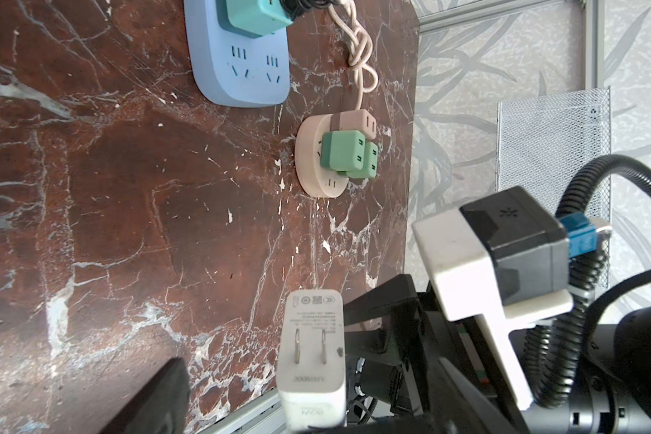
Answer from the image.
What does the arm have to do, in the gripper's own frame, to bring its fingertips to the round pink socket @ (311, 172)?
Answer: In the gripper's frame, the offset from the fingertips to the round pink socket @ (311, 172) is 0.2 centimetres right, 4.6 centimetres down and 27.9 centimetres forward.
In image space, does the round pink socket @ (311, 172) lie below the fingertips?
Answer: No.
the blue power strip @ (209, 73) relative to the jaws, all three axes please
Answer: 7.8 centimetres left, 6.5 centimetres up and 19.5 centimetres forward, gripper frame.
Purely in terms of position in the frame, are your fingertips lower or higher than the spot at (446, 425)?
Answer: The fingertips are higher in the frame.
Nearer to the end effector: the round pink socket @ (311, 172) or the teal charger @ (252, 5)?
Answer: The teal charger.
